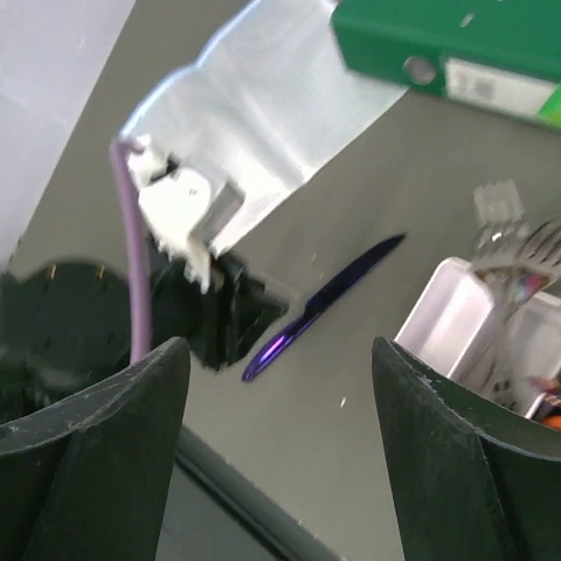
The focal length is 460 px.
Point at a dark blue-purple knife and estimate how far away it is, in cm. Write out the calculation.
Location: (316, 306)
Endpoints: (241, 376), (390, 237)
Span in pixels = √((390 - 241)² + (376 - 237)²) = 204 px
Physical span ≈ 20.3 cm
Depth = focal length · physical span / span in pixels = 460 · 20.3 / 204 = 45.8 cm
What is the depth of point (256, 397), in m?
0.46
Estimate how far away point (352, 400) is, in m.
0.42
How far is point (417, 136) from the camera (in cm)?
43.2
